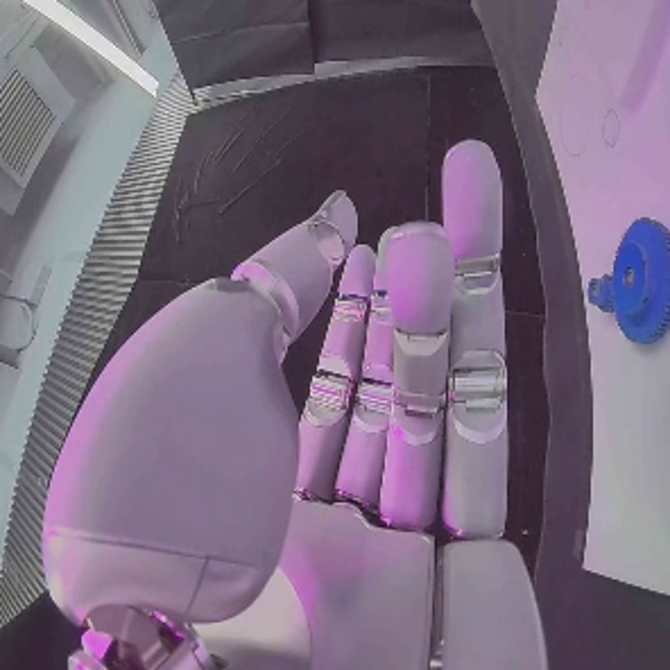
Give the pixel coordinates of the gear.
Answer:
(641,277)

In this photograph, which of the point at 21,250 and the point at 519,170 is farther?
the point at 21,250

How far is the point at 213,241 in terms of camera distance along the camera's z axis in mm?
937

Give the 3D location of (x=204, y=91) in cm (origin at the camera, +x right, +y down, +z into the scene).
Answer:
(-62.1, -99.7, 125.5)

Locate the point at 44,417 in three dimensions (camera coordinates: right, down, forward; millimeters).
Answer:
(-1160, 292, 850)

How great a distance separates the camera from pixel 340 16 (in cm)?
102.5

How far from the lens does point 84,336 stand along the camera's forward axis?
3.046 feet

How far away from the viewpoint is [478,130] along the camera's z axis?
0.951 metres

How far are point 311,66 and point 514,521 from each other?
1470 mm

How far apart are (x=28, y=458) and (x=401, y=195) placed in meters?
1.655

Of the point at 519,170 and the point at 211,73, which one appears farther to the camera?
the point at 211,73

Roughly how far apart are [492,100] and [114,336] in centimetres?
159.2

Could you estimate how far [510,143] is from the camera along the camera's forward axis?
0.928m

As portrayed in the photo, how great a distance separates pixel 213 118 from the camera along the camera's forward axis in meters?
1.158

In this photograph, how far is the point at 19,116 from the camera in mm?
924

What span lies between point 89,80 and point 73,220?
108.5 centimetres

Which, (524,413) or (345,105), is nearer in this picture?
(524,413)

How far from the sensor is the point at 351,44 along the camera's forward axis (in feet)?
3.662
